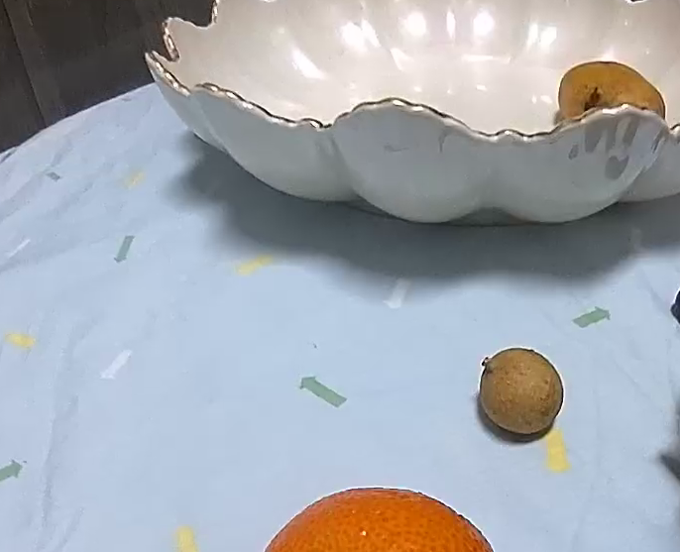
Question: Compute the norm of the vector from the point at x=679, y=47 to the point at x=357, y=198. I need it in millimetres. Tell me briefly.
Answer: Around 214 millimeters, point to point.

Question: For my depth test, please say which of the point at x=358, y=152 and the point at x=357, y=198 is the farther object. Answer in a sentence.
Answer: The point at x=357, y=198 is farther.

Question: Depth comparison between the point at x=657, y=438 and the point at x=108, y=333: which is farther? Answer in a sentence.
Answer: The point at x=108, y=333 is further.

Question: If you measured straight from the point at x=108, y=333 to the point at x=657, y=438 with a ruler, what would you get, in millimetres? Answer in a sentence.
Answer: The distance is about 178 millimeters.

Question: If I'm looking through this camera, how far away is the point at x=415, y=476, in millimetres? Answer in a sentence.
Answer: I'd estimate 144 millimeters.

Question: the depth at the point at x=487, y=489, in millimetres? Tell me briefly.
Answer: Approximately 139 millimeters.

